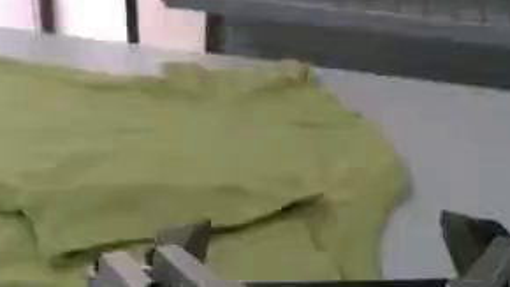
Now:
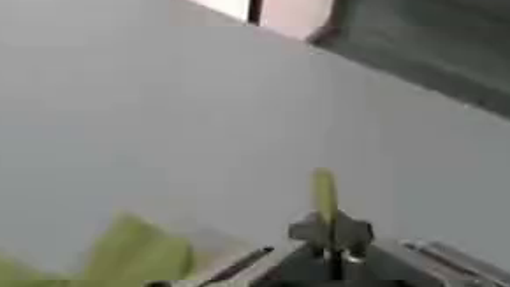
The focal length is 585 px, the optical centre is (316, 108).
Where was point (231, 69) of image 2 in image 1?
[120, 64]
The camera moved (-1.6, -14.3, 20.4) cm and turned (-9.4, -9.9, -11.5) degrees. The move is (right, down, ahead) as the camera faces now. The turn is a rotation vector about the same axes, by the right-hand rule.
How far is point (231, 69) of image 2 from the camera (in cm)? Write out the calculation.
Match in image 1: (120, 64)
Lens distortion: small
Corrected for the turn = (120, 64) rotated by (9.4, 9.9, 11.5) degrees = (245, -59)
Shift in y = -59 - 69 = -128 px
Pixels from centre = -59 - 108 = -167 px
Depth = (focal length · move down - pixels from centre · move ahead) / shift = (585 · (-14.3) - (-167) · 20.4) / (-128) = (-8365.5 - (-3406.8)) / (-128) = -4958.7 / (-128) = 38.7 cm
